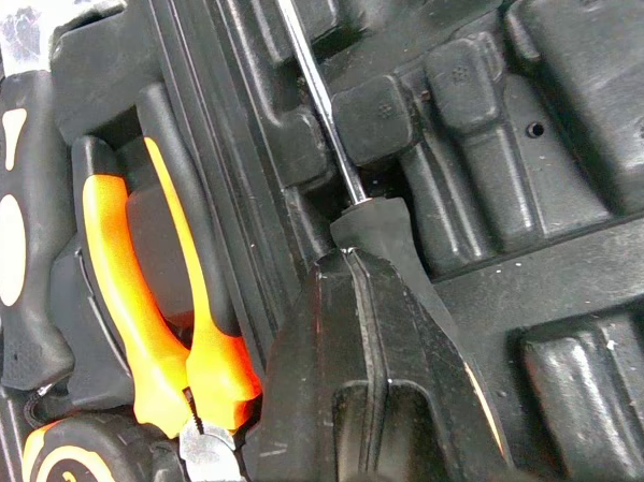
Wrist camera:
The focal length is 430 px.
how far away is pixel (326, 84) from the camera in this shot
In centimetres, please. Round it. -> Roughly 11cm from the viewpoint.
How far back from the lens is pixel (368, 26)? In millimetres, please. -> 109mm, roughly.
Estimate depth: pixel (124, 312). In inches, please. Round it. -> The depth is 5in.
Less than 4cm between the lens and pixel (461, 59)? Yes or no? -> No
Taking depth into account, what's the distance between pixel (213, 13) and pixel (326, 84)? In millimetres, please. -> Straight line: 36mm.
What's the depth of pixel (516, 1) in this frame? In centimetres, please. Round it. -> About 9cm from the camera.
